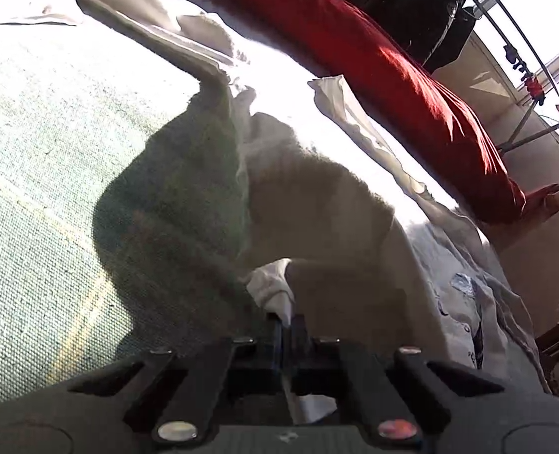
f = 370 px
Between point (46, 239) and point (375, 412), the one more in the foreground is point (375, 412).
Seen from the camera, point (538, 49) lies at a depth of 84.6 in.
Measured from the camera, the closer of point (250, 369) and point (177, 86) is point (250, 369).
